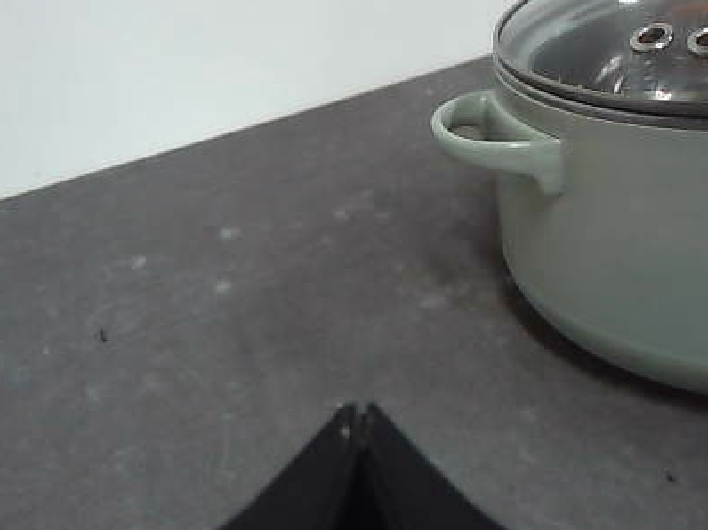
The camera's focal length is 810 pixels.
the depth at the pot at (666,269) (mm)? Reply in plain English.
Answer: Roughly 314mm from the viewpoint.
How far is the surface at (536,523) from where the picture was taken (mm)? Reply in plain English.
Answer: About 317mm from the camera.
Say the depth of the surface at (72,216). I need it in mm. Reply in plain English.
Answer: Looks like 667mm.
